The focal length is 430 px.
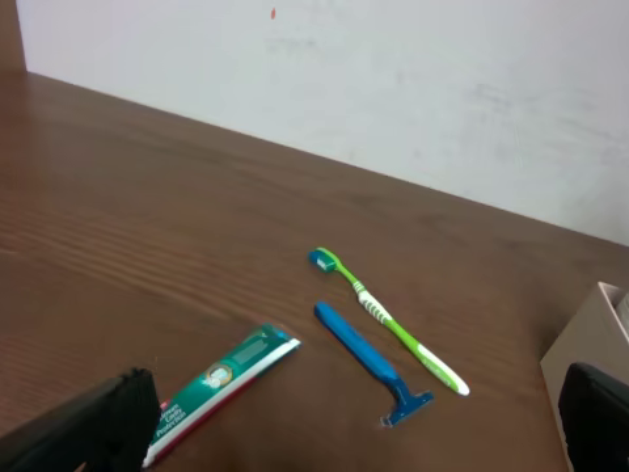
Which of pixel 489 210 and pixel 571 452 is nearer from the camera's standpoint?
pixel 571 452

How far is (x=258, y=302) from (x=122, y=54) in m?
0.459

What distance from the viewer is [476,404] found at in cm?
30.2

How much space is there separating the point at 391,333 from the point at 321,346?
6.2 cm

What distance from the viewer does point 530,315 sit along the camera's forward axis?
0.403 m

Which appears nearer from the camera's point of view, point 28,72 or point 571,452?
point 571,452

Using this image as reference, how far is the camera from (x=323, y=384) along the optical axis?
0.293 meters

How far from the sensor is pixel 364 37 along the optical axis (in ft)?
1.724

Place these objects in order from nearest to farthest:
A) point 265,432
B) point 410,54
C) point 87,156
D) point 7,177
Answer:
point 265,432 < point 7,177 < point 87,156 < point 410,54

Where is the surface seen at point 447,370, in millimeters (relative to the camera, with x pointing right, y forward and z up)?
(100, 312, -101)

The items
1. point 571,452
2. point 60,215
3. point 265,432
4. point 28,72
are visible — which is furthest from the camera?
point 28,72

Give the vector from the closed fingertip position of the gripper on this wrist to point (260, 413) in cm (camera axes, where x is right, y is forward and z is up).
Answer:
(-4.0, 17.3, -7.7)

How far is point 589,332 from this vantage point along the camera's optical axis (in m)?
0.302

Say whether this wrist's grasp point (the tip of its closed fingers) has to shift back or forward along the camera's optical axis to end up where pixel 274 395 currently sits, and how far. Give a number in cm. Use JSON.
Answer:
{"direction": "forward", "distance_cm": 18.5}

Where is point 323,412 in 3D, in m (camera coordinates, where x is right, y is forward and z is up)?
(0.006, 0.276, -0.114)

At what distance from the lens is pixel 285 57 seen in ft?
1.841

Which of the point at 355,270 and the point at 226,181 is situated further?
the point at 226,181

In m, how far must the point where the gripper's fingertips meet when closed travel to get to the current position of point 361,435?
0.196

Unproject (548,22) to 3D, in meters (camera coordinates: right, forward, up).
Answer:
(0.271, 0.469, 0.247)

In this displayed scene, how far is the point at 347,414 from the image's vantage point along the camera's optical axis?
0.277 m

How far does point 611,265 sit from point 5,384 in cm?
62.7

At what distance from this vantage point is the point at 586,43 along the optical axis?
470 mm

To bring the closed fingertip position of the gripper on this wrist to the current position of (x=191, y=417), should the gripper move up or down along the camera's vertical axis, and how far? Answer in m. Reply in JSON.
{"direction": "down", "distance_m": 0.067}

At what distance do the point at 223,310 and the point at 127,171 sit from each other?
0.234 meters

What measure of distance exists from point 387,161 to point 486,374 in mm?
351

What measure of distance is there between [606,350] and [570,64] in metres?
0.369

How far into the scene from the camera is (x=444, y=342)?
35.0cm
